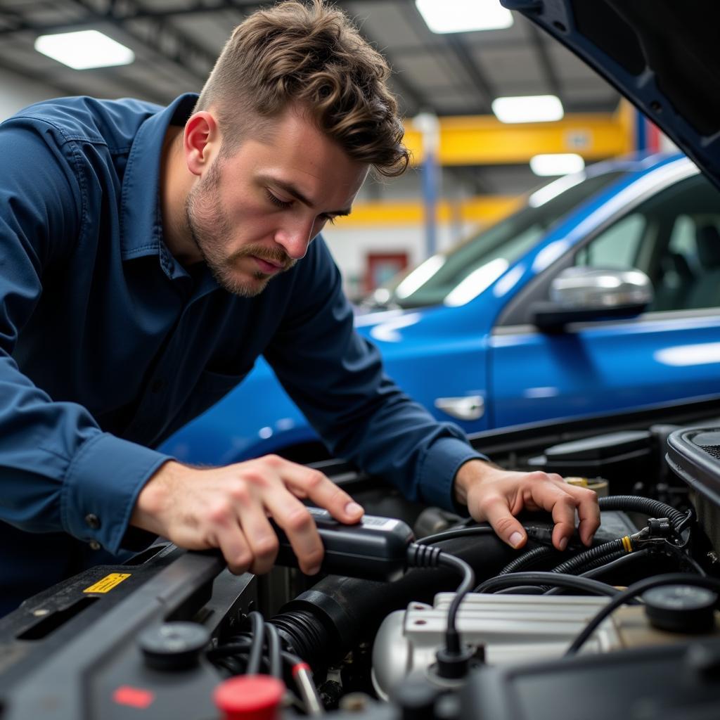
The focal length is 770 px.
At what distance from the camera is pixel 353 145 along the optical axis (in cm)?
127

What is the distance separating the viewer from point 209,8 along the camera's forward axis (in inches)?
314

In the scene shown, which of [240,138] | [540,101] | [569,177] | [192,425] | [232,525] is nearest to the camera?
[232,525]

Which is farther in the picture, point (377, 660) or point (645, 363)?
point (645, 363)

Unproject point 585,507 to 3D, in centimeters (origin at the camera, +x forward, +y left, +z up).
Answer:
(117, -34, -22)

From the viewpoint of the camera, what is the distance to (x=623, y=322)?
2236 millimetres

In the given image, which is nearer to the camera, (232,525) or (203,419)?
(232,525)

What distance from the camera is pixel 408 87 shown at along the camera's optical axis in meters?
11.6

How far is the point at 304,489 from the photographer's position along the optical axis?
2.89 ft

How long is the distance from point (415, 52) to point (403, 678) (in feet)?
32.7

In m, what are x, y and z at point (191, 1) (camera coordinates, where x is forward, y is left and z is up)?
(8.23, 1.79, 3.81)

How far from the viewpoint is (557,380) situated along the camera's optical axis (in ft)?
6.91

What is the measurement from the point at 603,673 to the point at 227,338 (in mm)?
1156

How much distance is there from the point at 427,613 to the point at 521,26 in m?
8.76

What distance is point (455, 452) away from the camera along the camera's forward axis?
1.39 meters

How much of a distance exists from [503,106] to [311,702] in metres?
12.2

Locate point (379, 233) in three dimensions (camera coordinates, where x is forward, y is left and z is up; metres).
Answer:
(16.80, -0.42, 2.75)

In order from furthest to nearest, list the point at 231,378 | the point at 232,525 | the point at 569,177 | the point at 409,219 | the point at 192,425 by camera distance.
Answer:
the point at 409,219 > the point at 569,177 > the point at 192,425 > the point at 231,378 > the point at 232,525

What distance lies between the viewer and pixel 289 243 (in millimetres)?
1302

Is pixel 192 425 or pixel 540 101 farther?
pixel 540 101

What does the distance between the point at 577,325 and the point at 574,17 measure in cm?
111

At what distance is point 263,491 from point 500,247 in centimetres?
185

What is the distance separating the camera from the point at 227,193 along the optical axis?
4.29ft
